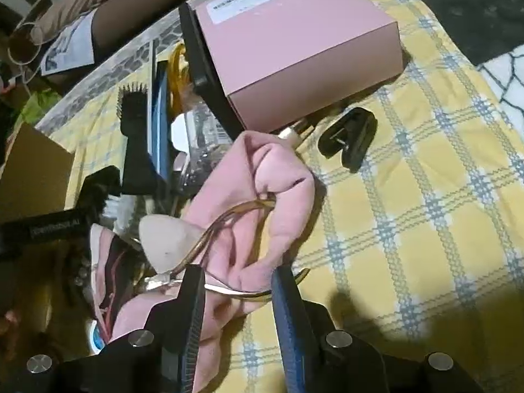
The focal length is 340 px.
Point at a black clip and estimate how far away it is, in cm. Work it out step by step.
Location: (352, 134)
Endpoints: (329, 126), (369, 146)
Apparent size = √((369 − 329)² + (146 − 126)²) = 45 px
Physical size ≈ 2.6 cm
Distance = focal length × physical size ÷ apparent size = 340 × 2.6 ÷ 45 = 19.6 cm
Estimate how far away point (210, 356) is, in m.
0.165
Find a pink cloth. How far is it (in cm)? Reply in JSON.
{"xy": [260, 164], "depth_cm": 20.1}
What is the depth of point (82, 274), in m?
0.251
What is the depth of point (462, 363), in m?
0.109
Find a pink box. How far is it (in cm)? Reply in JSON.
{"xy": [293, 42], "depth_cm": 19.3}
